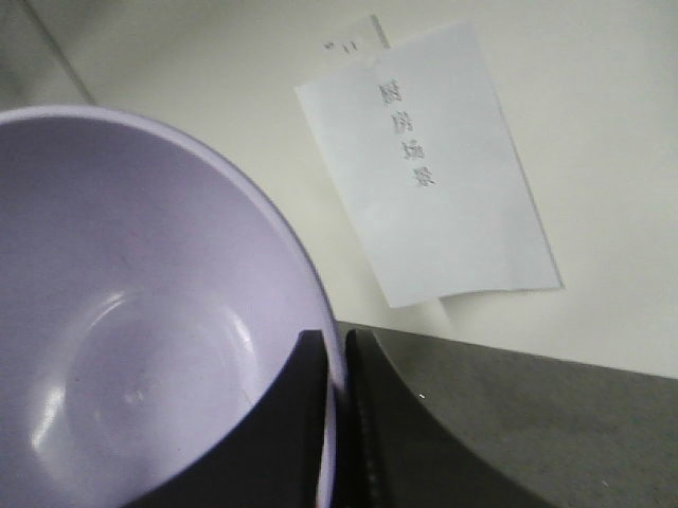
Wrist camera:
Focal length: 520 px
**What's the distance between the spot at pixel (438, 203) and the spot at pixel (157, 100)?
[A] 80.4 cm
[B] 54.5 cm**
B

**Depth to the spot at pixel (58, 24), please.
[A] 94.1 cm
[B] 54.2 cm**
A

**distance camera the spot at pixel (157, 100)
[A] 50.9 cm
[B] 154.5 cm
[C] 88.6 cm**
C

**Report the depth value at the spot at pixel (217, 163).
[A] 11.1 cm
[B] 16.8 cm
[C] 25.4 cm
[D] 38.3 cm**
A

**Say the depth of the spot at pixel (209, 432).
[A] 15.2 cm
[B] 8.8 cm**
A

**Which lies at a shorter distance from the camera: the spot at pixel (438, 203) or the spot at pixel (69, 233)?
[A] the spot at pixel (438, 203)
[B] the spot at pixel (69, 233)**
B

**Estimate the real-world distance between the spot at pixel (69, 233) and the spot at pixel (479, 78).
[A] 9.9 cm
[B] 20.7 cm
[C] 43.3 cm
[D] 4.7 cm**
C

